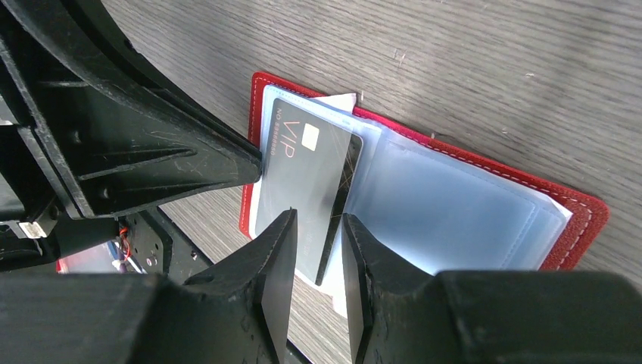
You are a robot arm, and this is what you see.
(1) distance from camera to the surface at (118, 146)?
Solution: I'd say 14.3 centimetres.
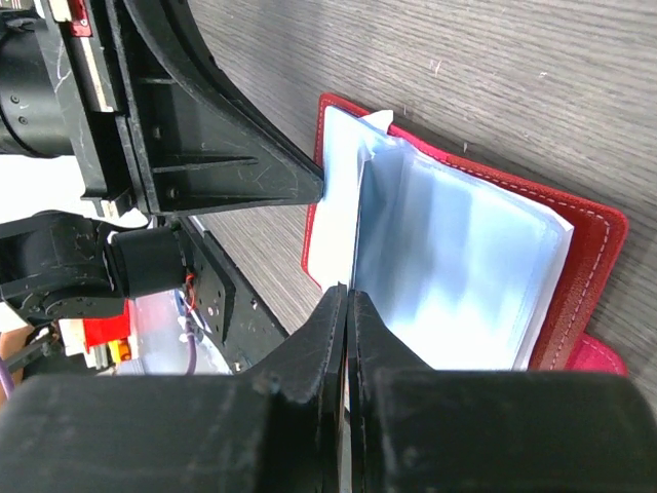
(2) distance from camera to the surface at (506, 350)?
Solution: I'd say 14.3 centimetres.
